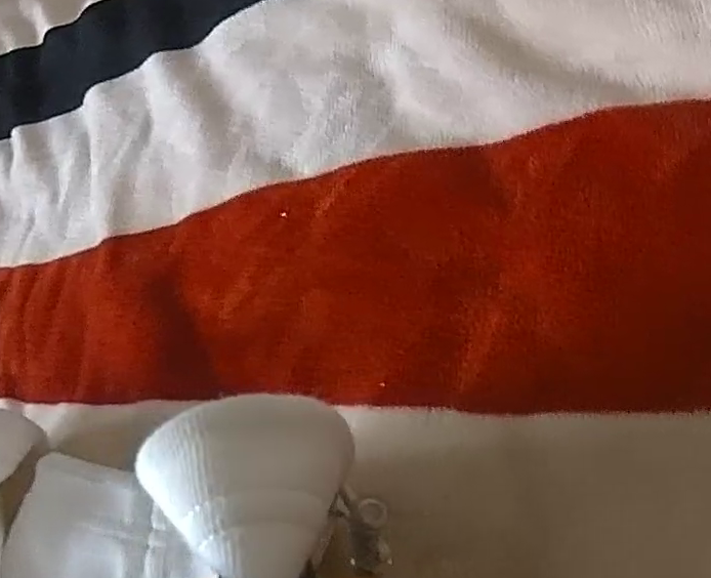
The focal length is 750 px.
The nearer to the camera, of point x=401, y=210 and point x=215, y=325, is point x=401, y=210.
Point x=262, y=31 has a depth from the camera of 353 mm.
The distance from point x=61, y=450 to point x=215, y=325 is 110 mm.
